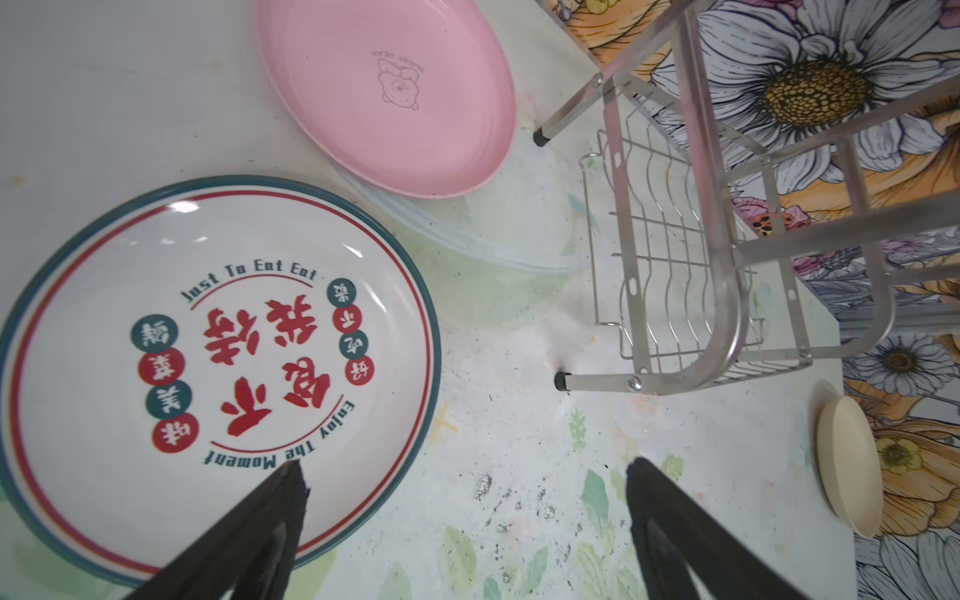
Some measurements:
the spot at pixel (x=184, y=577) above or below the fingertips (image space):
below
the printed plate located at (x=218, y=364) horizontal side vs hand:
left
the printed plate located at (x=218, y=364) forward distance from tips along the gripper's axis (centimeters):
8.9
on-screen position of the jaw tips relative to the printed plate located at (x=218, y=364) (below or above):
below
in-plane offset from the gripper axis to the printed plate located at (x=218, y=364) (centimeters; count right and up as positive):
-13.6, -3.0
